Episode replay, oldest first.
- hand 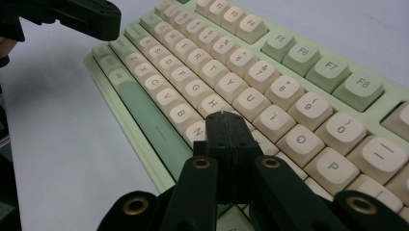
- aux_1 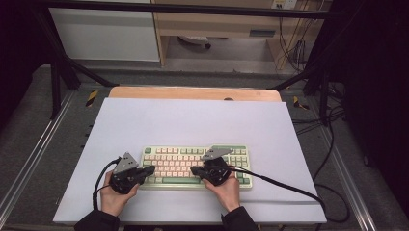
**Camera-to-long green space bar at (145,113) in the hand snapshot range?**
~14.5cm

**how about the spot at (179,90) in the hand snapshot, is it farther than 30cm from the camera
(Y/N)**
N

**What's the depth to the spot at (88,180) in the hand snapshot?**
~15.7cm

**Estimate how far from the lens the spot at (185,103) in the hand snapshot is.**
~14.2cm

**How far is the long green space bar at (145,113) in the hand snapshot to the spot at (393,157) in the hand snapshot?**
~13.7cm

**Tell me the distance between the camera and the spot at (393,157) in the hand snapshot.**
~9.3cm

